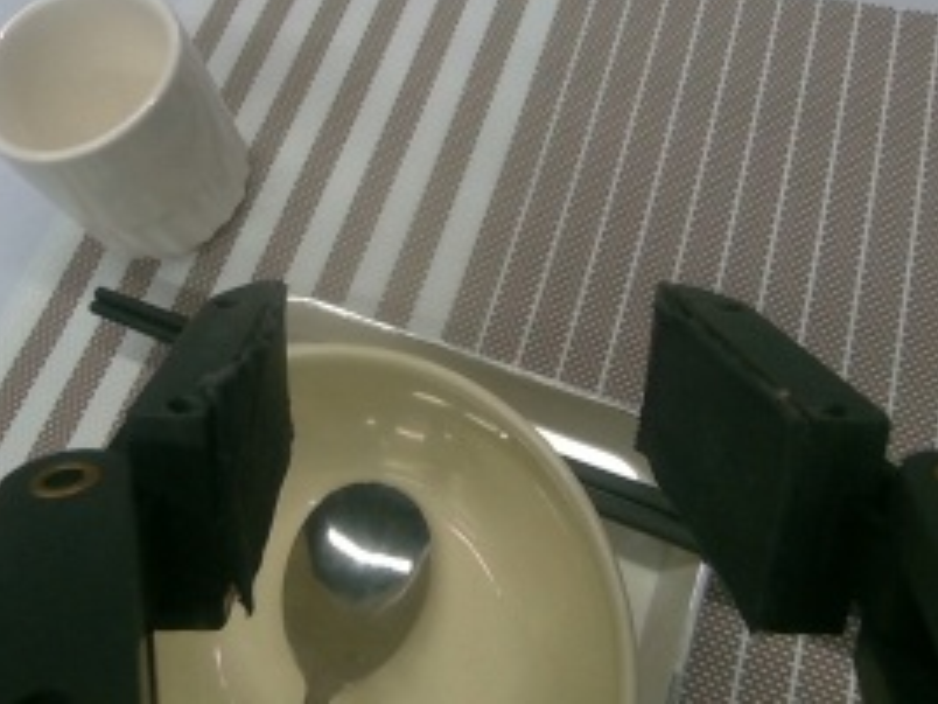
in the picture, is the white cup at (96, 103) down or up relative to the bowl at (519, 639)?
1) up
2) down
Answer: 1
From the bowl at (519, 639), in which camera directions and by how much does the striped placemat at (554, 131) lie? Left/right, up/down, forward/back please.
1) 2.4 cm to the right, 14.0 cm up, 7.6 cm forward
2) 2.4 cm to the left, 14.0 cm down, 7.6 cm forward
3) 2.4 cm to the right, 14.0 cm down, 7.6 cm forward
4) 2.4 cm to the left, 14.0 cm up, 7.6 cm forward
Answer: 1
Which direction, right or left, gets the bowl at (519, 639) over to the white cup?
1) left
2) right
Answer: 1
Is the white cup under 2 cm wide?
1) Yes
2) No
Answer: 2
